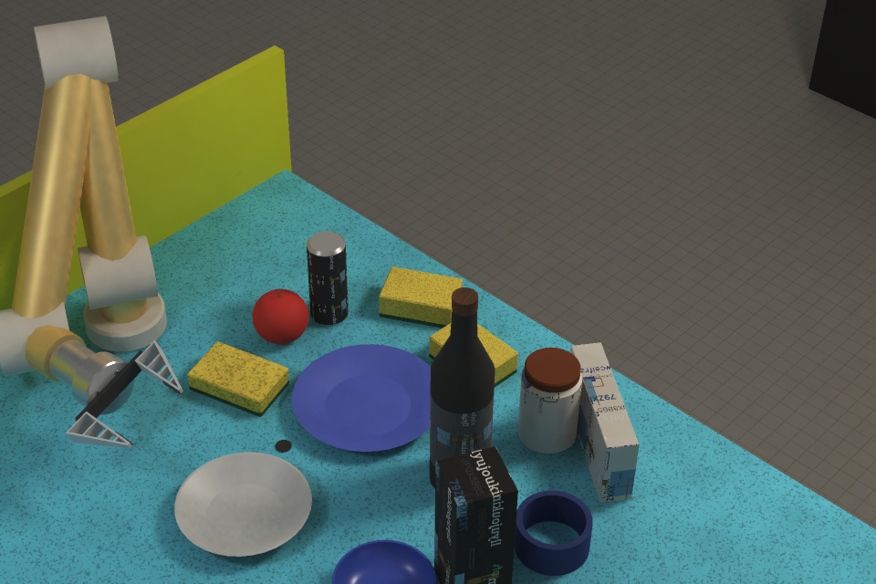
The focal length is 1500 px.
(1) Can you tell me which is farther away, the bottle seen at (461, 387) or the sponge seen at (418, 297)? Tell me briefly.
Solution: Probably the sponge.
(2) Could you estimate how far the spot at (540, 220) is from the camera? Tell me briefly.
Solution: It's 11.8 feet away.
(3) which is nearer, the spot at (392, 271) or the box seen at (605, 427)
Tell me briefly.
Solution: The box seen at (605, 427), by the look of it.
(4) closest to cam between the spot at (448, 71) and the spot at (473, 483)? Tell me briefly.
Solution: The spot at (473, 483) is nearer the lens.
